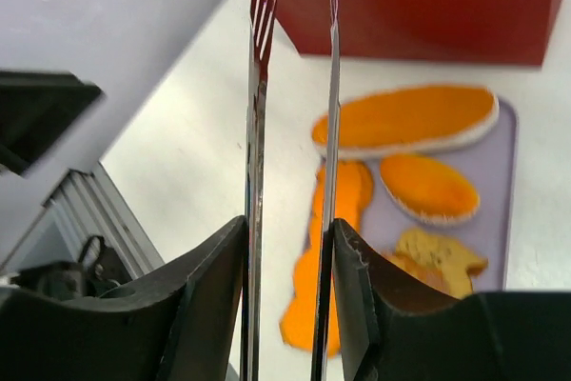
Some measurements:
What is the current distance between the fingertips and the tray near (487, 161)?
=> ~0.324 meters
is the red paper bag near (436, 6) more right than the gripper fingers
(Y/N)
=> Y
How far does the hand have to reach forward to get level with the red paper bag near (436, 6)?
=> ~0.285 meters
